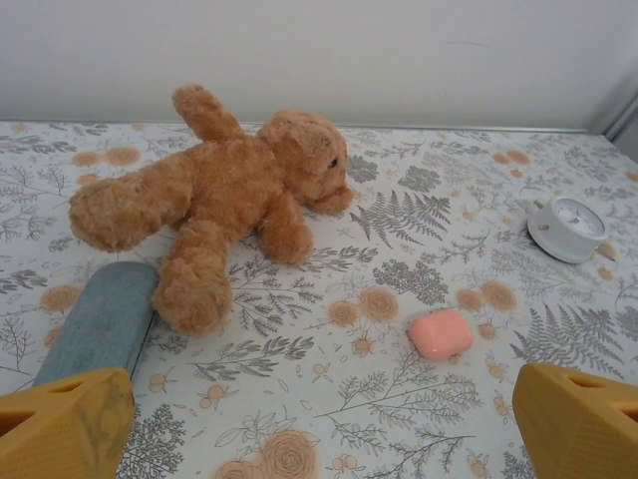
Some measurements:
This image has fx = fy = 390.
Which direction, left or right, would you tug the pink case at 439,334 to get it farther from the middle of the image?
right
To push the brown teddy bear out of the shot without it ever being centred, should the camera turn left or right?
right
